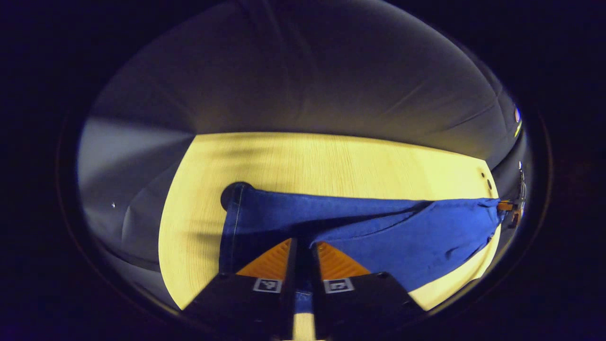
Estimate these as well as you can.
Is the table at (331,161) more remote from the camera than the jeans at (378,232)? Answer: Yes.
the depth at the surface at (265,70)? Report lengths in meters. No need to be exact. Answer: 0.11 meters.
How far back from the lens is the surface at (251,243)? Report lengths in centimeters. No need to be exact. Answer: 14 centimeters.
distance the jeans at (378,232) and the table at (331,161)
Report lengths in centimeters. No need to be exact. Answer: 13 centimeters.
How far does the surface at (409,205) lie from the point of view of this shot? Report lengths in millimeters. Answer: 178 millimeters.
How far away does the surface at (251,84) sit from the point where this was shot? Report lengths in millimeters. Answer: 126 millimeters.
